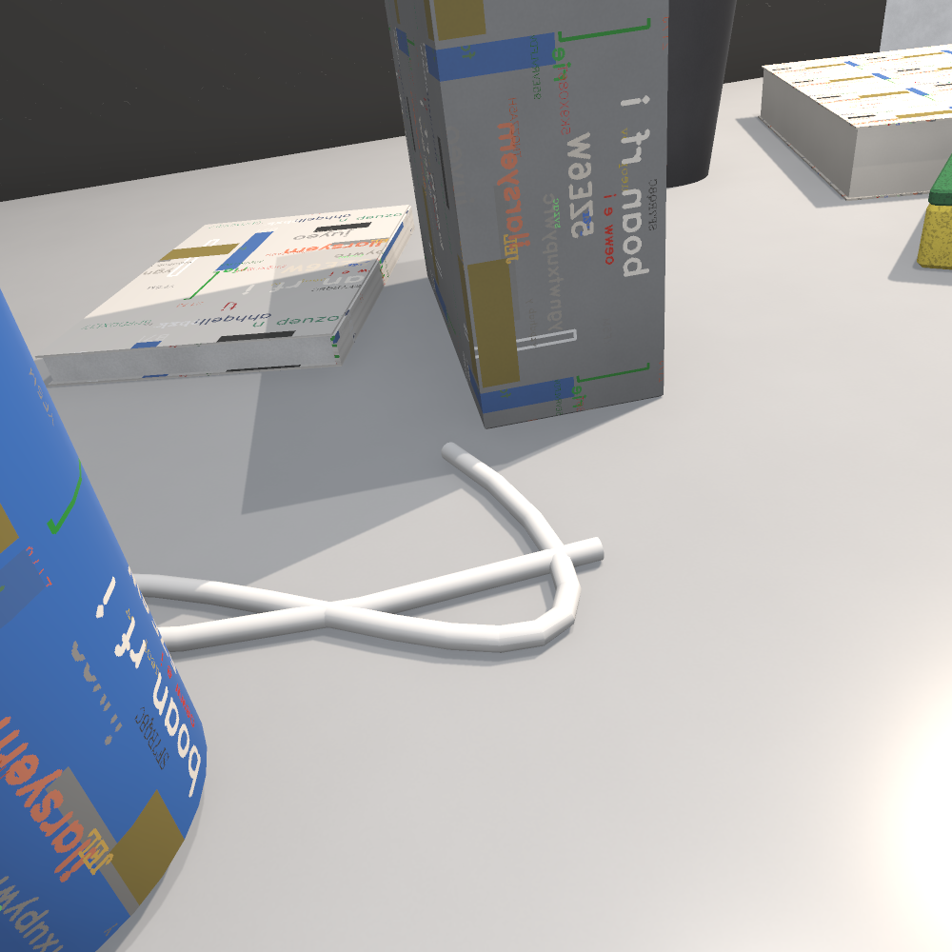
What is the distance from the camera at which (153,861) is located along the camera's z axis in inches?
5.05

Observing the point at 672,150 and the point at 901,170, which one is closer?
the point at 901,170

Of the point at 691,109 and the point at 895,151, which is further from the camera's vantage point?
the point at 691,109

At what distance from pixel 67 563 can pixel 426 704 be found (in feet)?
0.258

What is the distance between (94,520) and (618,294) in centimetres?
16.6

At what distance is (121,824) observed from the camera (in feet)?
0.397

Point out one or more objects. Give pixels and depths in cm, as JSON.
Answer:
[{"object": "book", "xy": [241, 301], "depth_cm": 34.6}]

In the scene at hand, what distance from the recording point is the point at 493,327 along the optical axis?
0.236 m

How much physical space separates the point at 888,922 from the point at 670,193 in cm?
41.6

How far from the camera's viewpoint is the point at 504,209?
21.8 cm

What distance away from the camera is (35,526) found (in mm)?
103

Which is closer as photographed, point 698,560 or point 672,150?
point 698,560

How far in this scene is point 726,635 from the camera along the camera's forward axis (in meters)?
0.168

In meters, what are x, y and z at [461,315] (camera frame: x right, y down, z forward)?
(-0.005, -0.053, 0.258)

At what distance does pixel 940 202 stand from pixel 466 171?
0.682 feet

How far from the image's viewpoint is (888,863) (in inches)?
4.89

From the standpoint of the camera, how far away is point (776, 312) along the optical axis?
11.94 inches

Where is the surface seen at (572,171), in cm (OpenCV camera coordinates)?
(2.6, -8.3, 21.6)
